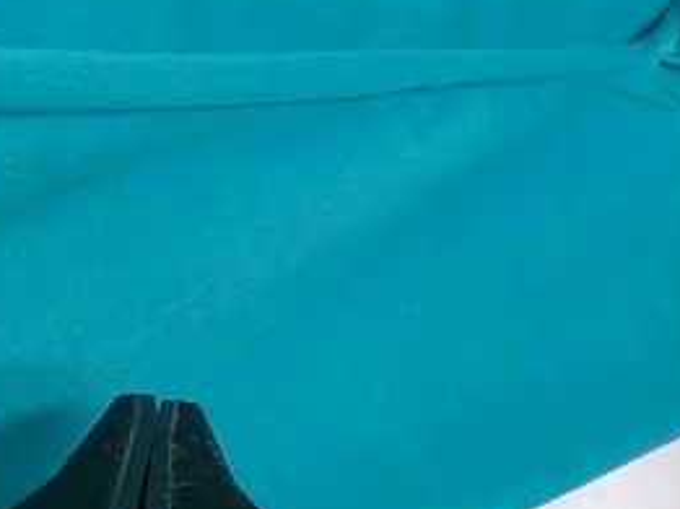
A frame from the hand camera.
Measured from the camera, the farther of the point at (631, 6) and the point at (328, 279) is the point at (631, 6).
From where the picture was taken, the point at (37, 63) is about 15.0 cm away.
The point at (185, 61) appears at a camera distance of 17.1 cm.
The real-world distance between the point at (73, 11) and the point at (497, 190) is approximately 11.6 cm.
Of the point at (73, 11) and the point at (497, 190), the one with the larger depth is the point at (497, 190).
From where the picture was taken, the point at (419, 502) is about 23.4 cm away.
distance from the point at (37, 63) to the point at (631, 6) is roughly 17.1 cm
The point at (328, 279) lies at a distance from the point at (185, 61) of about 5.5 cm.
